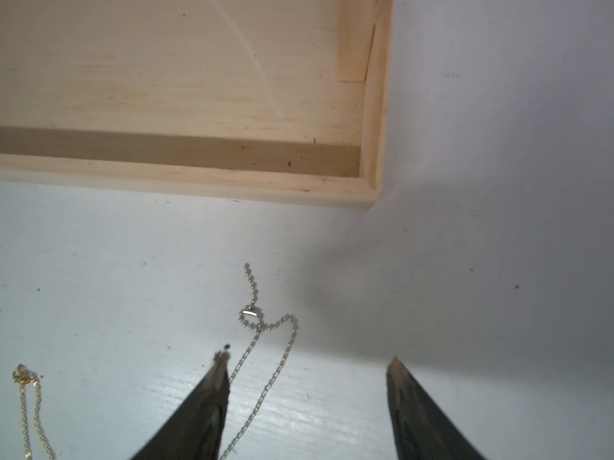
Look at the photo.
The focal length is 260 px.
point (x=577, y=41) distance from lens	138 millimeters
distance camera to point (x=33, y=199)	158 millimeters
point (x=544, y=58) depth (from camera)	139 millimeters
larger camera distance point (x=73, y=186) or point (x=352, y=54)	Point (x=73, y=186)
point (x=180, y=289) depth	147 millimeters
